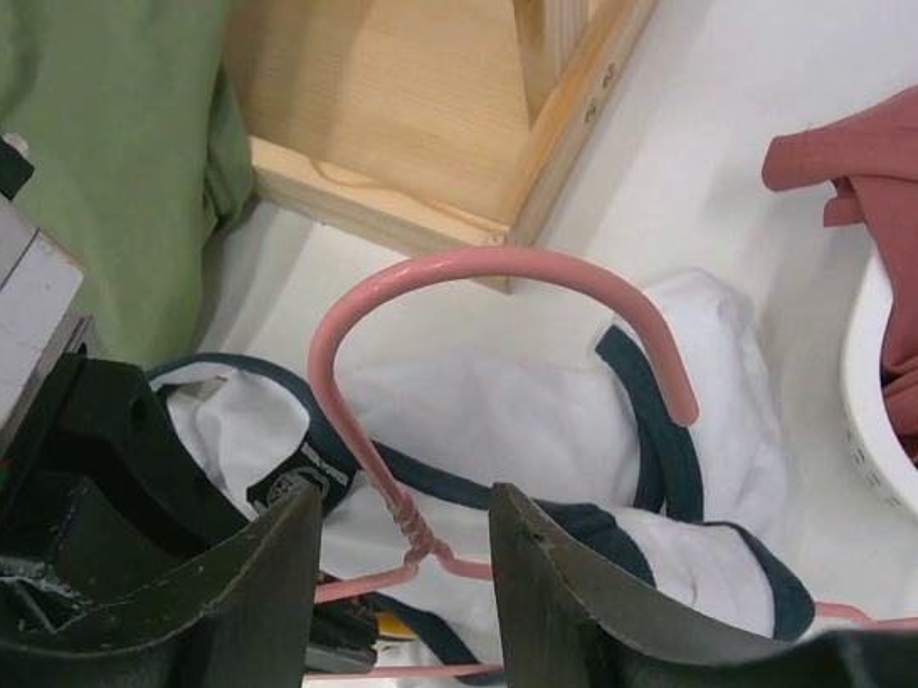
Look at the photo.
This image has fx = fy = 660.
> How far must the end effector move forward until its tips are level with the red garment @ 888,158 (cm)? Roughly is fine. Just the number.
15
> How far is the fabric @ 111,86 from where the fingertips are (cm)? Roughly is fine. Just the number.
35
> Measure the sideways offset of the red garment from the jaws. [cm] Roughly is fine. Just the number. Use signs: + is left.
-18
